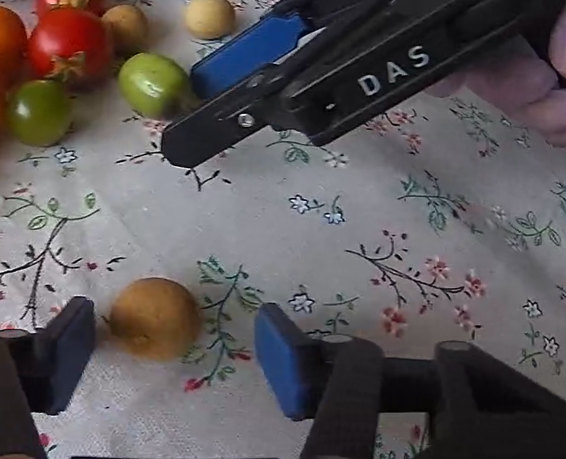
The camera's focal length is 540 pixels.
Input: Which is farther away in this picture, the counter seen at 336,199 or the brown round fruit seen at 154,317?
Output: The counter sits farther back.
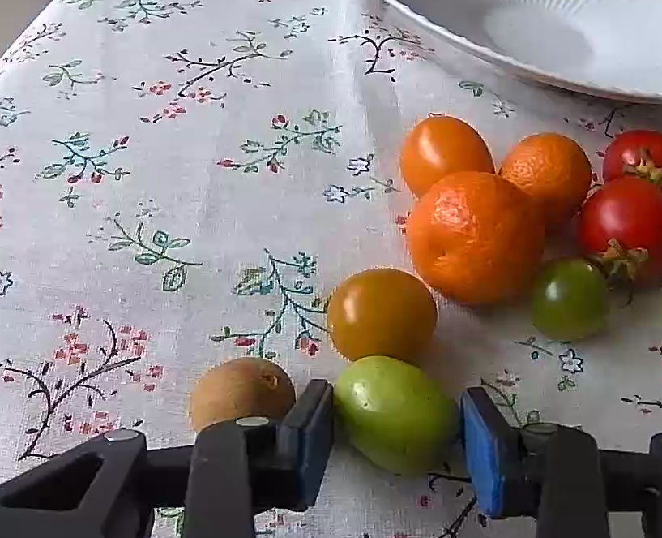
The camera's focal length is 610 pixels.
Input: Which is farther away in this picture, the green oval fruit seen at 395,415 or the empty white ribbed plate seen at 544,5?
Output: The empty white ribbed plate sits farther back.
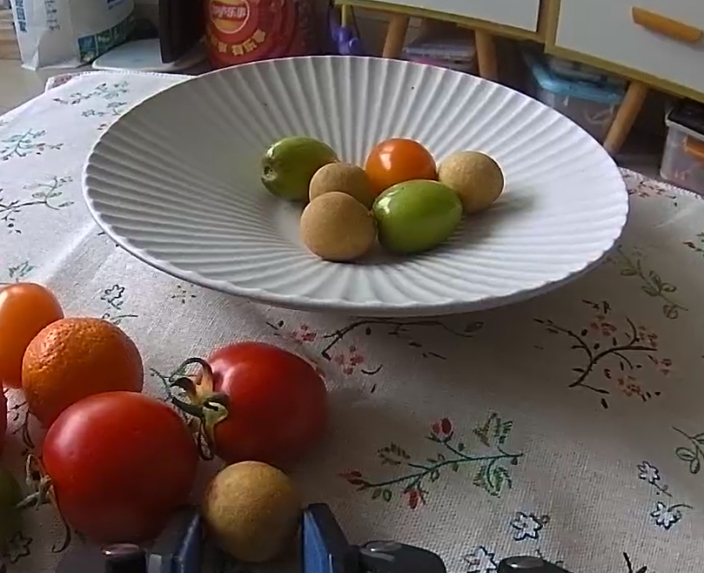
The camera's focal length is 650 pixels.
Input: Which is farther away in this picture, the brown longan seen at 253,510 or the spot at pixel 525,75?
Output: The spot at pixel 525,75 sits farther back.
